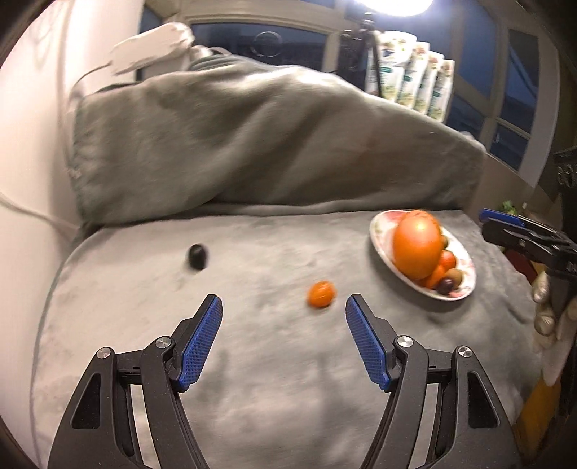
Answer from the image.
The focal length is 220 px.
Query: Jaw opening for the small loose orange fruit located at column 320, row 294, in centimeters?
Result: It's about 2.7 cm across.
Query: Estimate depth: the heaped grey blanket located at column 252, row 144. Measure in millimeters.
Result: About 248 mm from the camera.
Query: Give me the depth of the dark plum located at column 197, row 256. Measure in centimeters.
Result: Approximately 22.4 cm.
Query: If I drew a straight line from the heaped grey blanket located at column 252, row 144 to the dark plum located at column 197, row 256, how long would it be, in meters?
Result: Roughly 0.146 m in a straight line.
